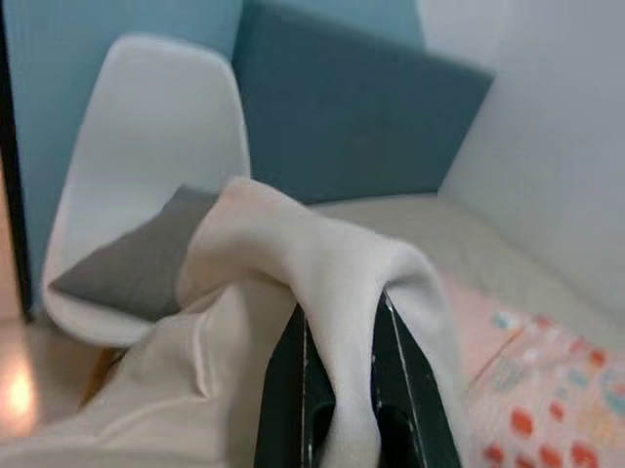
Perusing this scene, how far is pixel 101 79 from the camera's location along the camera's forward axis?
70.0 cm

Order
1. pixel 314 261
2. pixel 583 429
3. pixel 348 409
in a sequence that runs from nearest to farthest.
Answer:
pixel 348 409 → pixel 314 261 → pixel 583 429

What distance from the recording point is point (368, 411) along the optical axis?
67mm

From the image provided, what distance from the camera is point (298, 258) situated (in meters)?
0.10

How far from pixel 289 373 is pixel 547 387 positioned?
25.17 inches

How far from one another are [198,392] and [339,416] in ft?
0.22

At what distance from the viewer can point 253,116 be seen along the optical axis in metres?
0.87

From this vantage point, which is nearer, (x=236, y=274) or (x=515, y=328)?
(x=236, y=274)

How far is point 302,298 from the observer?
84mm

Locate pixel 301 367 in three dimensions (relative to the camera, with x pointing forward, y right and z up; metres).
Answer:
(0.072, -0.002, -0.024)

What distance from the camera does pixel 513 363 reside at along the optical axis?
0.59 metres

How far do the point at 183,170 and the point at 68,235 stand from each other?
247 millimetres

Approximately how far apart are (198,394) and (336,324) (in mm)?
65

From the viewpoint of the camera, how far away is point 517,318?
666 millimetres

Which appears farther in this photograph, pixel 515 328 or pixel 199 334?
pixel 515 328

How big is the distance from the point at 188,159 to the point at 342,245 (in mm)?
801

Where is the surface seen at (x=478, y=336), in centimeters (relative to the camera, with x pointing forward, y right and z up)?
(61.8, 25.7, -16.3)

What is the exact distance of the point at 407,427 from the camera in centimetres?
6.4

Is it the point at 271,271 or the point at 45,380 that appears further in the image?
the point at 45,380

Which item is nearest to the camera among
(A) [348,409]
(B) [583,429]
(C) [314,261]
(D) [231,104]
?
(A) [348,409]

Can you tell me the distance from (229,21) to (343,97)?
297 mm

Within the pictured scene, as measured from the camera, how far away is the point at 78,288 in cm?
62.8

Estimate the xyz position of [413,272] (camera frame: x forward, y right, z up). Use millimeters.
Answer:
(105, 26, -10)
